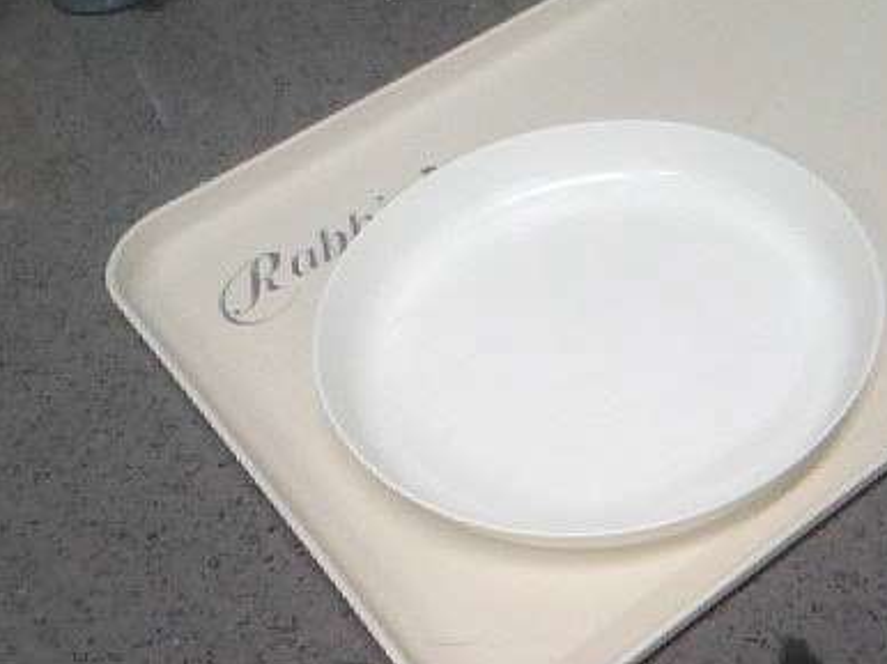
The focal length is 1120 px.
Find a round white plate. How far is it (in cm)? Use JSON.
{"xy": [594, 332], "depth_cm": 37.7}
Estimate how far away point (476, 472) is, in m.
0.347
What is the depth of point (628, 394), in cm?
35.9
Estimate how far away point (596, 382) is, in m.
0.364
